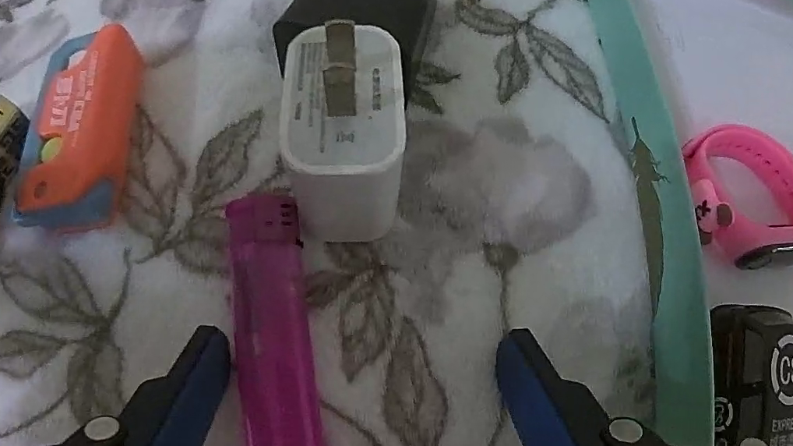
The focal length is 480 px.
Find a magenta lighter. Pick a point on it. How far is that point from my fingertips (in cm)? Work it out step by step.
Where the fingertips would meet: pixel (362, 338), depth: about 12.9 cm
Magenta lighter: pixel (276, 351), depth: about 11.4 cm
Ahead = object depth - fingertip depth = 11.4 - 12.9 = -1.5 cm
Right of the fingertips: about -2.1 cm
Down from the fingertips: about -0.1 cm
Straight-line distance = sqrt(ahead^2 + right^2 + down^2) = sqrt((-1.5)^2 + (-2.1)^2 + (-0.1)^2) = 2.6 cm
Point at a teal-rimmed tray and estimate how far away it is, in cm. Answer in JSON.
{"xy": [623, 62], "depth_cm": 14.4}
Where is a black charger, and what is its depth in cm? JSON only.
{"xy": [366, 0], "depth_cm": 13.6}
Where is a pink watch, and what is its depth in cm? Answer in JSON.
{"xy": [755, 203], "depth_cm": 13.4}
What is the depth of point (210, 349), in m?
0.107
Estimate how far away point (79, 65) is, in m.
0.140
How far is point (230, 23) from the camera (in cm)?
17.2
